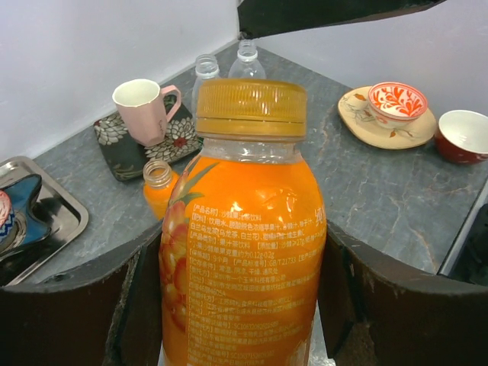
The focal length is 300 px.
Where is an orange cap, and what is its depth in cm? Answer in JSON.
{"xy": [248, 110], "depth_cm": 9.2}
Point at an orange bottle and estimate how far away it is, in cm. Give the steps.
Location: (160, 177)
Endpoints: (149, 204), (164, 161)
Span in pixels = √((164 − 149)² + (204 − 161)²) = 46 px
Real span ≈ 7.2 cm
Depth = focal length × real span / span in pixels = 300 × 7.2 / 46 = 47.0 cm
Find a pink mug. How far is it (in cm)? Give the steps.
Location: (138, 98)
Endpoints: (114, 93), (168, 120)
Span in pixels = √((168 − 114)² + (120 − 93)²) = 60 px
Real span ≈ 10.6 cm
Depth = focal length × real span / span in pixels = 300 × 10.6 / 60 = 53.0 cm
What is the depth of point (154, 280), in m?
0.099
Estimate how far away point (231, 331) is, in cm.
9.5
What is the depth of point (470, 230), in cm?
48.7
